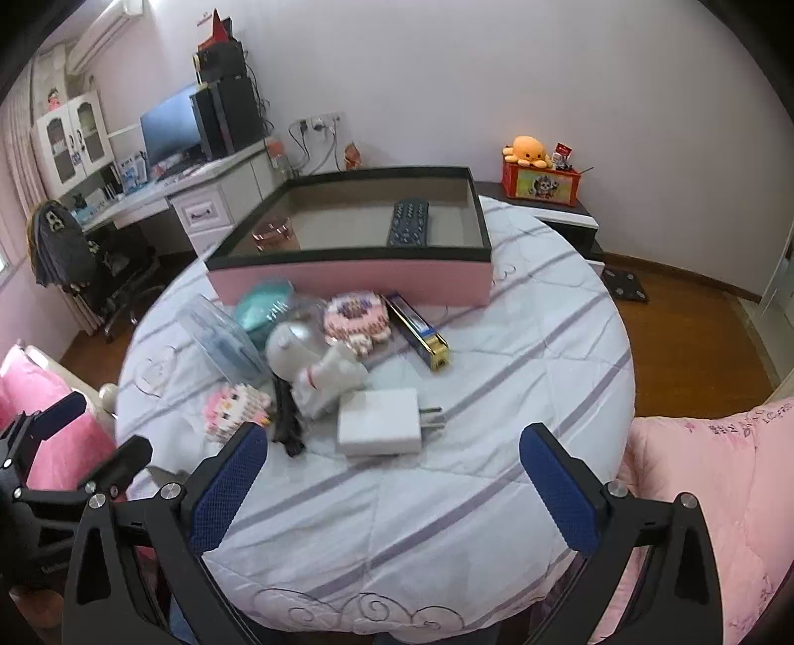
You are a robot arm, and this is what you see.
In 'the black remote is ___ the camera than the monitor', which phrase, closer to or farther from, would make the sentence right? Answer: closer to
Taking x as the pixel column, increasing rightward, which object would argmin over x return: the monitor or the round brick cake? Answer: the monitor
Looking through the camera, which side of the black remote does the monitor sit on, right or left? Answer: left
